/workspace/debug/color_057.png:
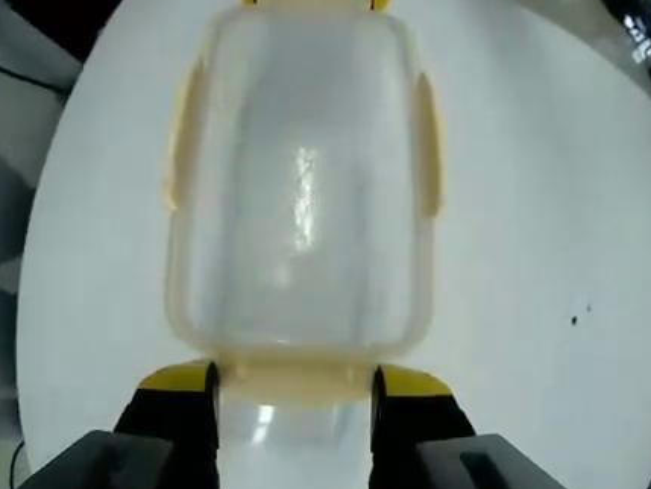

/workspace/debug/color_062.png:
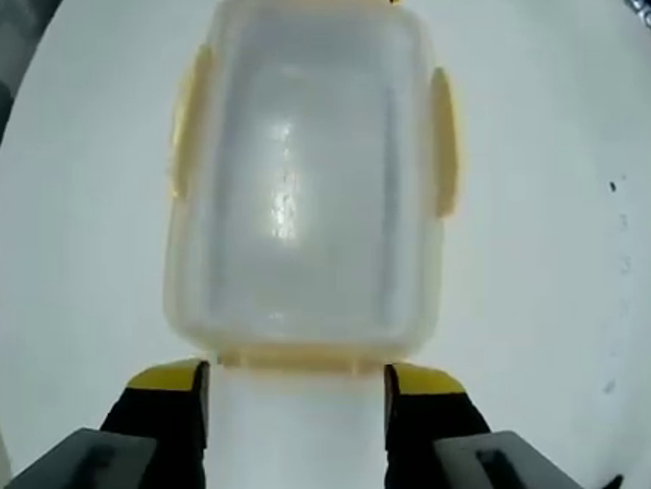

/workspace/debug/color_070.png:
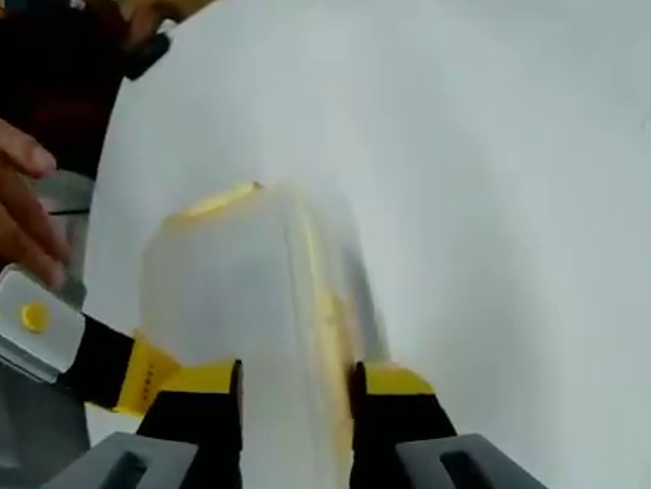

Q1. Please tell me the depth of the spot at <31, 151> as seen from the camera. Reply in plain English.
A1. The depth of the spot at <31, 151> is 0.09 m.

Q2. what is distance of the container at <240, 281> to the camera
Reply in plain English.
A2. The estimated depth of the container at <240, 281> from the camera is 0.22 m.

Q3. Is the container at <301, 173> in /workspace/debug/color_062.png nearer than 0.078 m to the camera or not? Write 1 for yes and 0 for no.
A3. 0

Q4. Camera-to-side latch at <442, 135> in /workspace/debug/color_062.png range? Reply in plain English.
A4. The depth of the side latch at <442, 135> in /workspace/debug/color_062.png is 0.20 m.

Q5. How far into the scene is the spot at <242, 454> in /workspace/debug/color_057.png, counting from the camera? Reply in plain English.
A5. Judging by eye, the spot at <242, 454> in /workspace/debug/color_057.png is 0.22 m from the camera.

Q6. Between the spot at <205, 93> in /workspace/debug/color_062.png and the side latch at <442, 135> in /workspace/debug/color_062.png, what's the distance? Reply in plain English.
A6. The straight-line distance between the spot at <205, 93> in /workspace/debug/color_062.png and the side latch at <442, 135> in /workspace/debug/color_062.png is 0.16 m.

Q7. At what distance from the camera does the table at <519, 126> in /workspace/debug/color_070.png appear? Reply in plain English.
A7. The distance between the lens and the table at <519, 126> in /workspace/debug/color_070.png is 0.17 m.

